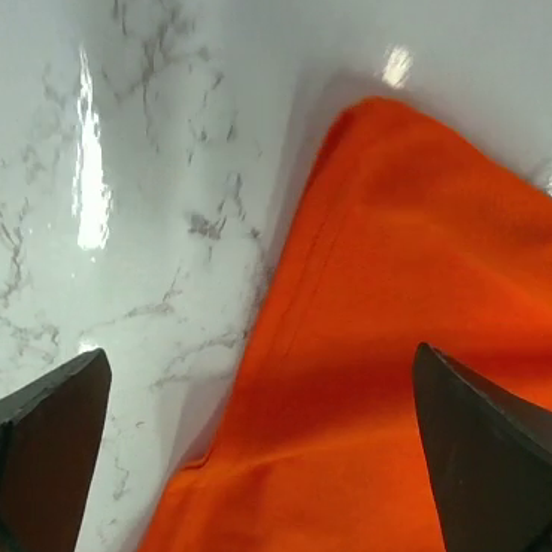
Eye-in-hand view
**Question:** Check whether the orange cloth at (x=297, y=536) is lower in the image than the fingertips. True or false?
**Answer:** True

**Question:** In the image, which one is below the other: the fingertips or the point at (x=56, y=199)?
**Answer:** The fingertips

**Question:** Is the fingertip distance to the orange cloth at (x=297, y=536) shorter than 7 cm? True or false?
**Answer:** False

